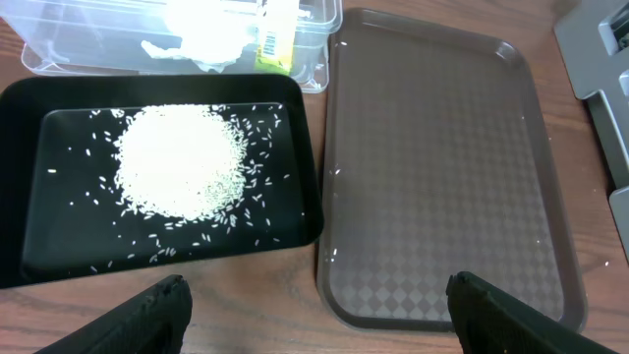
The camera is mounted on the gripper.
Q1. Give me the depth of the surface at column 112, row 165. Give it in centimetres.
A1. 31.1

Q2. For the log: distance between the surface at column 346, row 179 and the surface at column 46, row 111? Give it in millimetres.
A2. 315

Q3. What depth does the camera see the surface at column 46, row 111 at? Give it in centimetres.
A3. 31.8

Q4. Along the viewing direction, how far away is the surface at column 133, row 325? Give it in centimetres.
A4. 6.9

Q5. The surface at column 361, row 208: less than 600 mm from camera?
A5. yes

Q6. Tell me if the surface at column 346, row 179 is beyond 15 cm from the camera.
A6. yes

